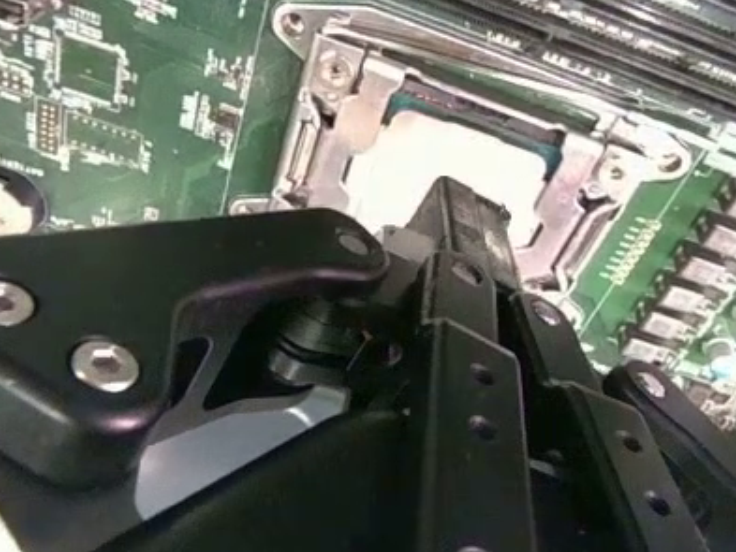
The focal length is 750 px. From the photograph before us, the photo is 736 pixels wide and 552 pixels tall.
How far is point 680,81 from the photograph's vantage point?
16.1 cm

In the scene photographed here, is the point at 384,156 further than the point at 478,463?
Yes

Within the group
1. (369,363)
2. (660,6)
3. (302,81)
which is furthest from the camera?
(302,81)

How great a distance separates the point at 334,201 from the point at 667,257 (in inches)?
3.54

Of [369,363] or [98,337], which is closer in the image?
[98,337]

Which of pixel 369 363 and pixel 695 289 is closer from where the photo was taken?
pixel 369 363

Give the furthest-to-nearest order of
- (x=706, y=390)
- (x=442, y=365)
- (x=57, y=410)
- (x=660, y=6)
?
(x=706, y=390), (x=660, y=6), (x=442, y=365), (x=57, y=410)

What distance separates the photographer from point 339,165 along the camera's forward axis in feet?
0.60

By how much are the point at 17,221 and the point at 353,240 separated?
0.14 metres

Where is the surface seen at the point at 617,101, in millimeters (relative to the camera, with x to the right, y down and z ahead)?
(58, -40, 168)

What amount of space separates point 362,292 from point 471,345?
0.02 meters

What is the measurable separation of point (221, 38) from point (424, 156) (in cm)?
5.5

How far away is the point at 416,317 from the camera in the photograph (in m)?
0.11

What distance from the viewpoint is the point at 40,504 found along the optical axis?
7.0 cm

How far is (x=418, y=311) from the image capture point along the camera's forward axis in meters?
0.11

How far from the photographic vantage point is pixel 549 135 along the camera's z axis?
0.567ft

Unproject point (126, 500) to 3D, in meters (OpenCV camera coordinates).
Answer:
(-0.024, 0.022, 0.075)

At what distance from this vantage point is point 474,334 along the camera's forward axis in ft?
0.34

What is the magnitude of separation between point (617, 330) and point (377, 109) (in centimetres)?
9.8

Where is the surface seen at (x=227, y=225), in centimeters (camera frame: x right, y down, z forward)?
(-1.9, -0.7, 10.2)

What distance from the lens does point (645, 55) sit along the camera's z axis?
16.0 cm

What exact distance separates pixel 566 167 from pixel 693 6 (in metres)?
0.04

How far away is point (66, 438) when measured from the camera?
2.69 inches
